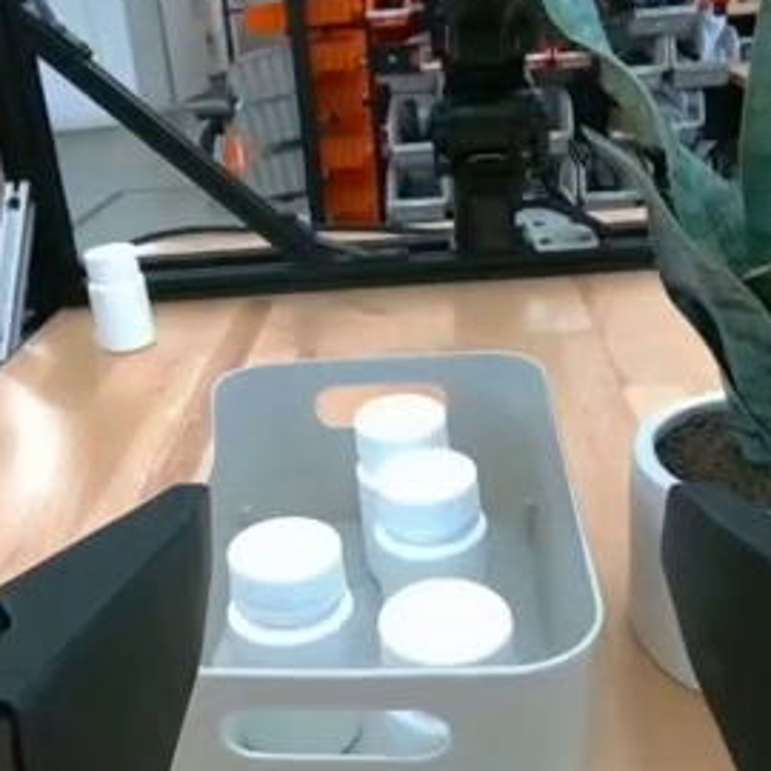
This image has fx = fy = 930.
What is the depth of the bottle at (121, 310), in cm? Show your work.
Real size ≈ 7.7 cm
Endpoints: (110, 243), (128, 350)
Size in the image = √((128 − 110)² + (350 − 243)²) = 109 px
Distance = focal length × real size ÷ size in the image = 930 × 7.7 ÷ 109 = 65.7 cm
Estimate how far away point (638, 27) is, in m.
2.048
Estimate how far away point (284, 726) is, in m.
0.255
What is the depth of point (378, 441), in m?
0.346
